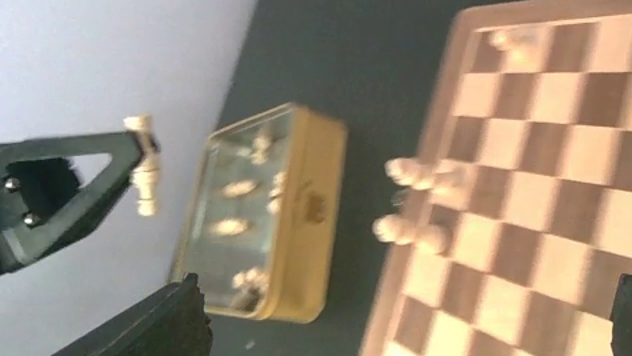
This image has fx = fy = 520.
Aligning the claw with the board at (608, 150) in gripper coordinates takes 0.104 metres right and 0.056 metres down.
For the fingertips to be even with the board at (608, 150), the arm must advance 0.165 metres.
